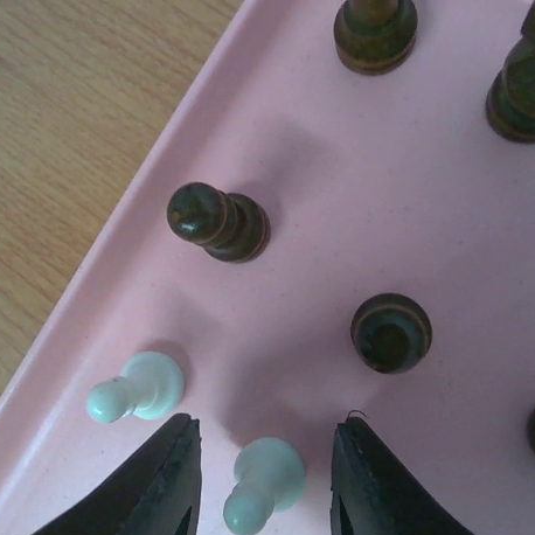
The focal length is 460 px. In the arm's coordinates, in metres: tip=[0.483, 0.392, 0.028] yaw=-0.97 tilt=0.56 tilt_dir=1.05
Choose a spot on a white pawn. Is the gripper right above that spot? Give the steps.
White pawn: at (269, 467)
Spot straight below the gripper: (276, 435)
Gap right in the image ~ 0.000 m
Gap up in the image ~ -0.006 m
Image right, in the arm's axes = (cos(yaw), sin(yaw)) = (cos(-0.97), sin(-0.97)) = (0.565, -0.825)
Image up, in the arm's axes = (-sin(yaw), cos(yaw)) = (0.825, 0.565)
Move = gap right * image right + gap up * image up = 0.000 * (0.565, -0.825) + (-0.006) * (0.825, 0.565) = (-0.005, -0.003) m
Goal = tip + move = (0.483, 0.392) + (-0.005, -0.003) = (0.478, 0.389) m
Distance to move = sqrt((-0.005)**2 + (-0.003)**2) = 0.006 m
Lined up (within 0.02 m)? 0.006 < 0.02, so yes
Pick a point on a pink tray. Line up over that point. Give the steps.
Pink tray: at (383, 178)
Spot straight below the gripper: (276, 435)
Gap right in the image ~ 0.023 m
Gap up in the image ~ 0.056 m
Image right, in the arm's axes = (cos(yaw), sin(yaw)) = (cos(-0.97), sin(-0.97)) = (0.565, -0.825)
Image up, in the arm's axes = (-sin(yaw), cos(yaw)) = (0.825, 0.565)
Move = gap right * image right + gap up * image up = 0.023 * (0.565, -0.825) + 0.056 * (0.825, 0.565) = (0.059, 0.013) m
Goal = tip + move = (0.483, 0.392) + (0.059, 0.013) = (0.542, 0.405) m
Distance to move = sqrt(0.059**2 + 0.013**2) = 0.060 m
Lined up before the move (within 0.02 m)? 0.060 >= 0.02, so no
